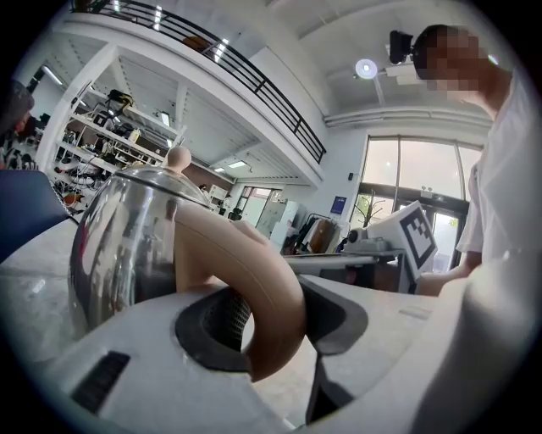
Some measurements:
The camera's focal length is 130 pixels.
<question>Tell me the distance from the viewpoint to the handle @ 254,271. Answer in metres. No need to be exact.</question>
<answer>0.08</answer>
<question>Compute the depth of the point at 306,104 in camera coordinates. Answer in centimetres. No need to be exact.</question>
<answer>302</answer>
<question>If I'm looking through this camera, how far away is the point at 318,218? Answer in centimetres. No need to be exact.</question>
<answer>312</answer>
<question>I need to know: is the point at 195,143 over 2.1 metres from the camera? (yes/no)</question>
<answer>yes</answer>
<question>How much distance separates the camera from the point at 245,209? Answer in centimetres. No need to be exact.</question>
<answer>571</answer>
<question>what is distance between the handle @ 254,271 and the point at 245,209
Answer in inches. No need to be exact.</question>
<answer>227</answer>
